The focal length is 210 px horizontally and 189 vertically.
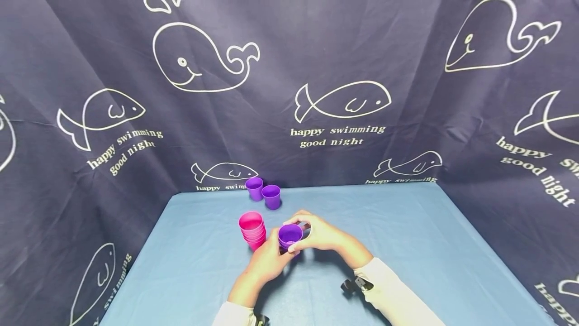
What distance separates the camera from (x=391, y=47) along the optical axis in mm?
431

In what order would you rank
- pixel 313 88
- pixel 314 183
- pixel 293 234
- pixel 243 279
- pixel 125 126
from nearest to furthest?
pixel 243 279
pixel 313 88
pixel 293 234
pixel 125 126
pixel 314 183

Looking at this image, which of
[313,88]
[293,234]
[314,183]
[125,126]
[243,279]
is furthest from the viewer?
[314,183]

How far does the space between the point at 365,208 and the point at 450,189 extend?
29.8cm

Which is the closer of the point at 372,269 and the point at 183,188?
the point at 372,269

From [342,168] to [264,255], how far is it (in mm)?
401

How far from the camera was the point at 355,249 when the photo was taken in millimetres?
472

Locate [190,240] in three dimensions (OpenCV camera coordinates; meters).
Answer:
(-0.289, 0.265, 0.654)

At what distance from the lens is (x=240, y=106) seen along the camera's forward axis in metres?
0.531

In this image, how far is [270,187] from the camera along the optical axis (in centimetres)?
69.9

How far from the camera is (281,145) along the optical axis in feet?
2.052

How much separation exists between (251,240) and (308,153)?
1.034 feet

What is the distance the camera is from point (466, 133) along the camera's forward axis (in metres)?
0.607

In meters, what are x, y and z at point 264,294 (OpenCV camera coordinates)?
(-0.050, 0.363, 0.526)

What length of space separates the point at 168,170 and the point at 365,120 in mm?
662

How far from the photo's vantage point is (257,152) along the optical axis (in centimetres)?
65.5

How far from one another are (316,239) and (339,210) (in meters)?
0.241

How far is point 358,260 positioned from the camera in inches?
18.20

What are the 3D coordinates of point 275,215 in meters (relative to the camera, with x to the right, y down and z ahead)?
(-0.029, 0.197, 0.715)

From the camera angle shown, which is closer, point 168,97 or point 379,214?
point 168,97

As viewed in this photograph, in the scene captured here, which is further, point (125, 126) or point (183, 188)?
point (183, 188)

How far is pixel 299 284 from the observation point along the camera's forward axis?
534mm

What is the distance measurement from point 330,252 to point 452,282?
0.290 metres
